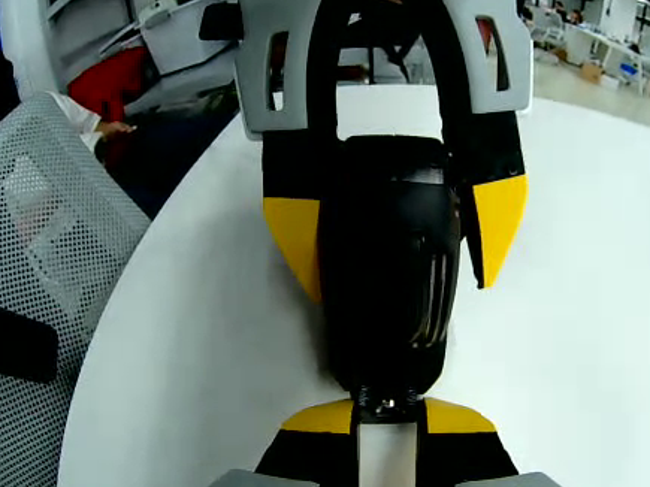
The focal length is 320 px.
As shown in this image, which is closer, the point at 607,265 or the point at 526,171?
the point at 607,265

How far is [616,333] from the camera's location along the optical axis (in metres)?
0.116

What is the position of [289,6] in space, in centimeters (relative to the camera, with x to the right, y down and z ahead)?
(-1.7, -8.0, 8.7)

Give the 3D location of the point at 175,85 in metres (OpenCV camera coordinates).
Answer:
(-0.560, -0.545, 0.941)

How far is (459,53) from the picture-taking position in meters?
0.080

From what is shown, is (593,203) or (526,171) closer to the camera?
(593,203)

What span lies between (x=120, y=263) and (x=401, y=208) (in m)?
0.249

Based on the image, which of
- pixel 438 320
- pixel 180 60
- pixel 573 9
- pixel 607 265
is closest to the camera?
pixel 438 320

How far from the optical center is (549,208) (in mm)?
189

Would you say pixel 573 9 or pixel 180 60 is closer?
pixel 180 60

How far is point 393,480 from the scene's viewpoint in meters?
0.102

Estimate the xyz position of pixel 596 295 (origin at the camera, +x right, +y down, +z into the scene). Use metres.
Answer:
(0.160, 0.032, 0.136)

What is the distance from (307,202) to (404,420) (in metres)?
0.094

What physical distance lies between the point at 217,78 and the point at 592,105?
3.108 m

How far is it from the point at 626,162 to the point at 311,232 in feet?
1.182

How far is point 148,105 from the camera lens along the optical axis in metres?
0.976

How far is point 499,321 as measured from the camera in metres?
0.141

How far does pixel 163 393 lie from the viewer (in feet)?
0.472

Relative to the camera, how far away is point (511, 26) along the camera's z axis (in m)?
0.071

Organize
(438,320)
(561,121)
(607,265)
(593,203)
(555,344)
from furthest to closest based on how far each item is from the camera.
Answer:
1. (561,121)
2. (593,203)
3. (607,265)
4. (555,344)
5. (438,320)

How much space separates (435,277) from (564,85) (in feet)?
11.728

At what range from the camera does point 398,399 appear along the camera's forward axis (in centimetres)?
11.1

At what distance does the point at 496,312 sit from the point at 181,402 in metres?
0.174
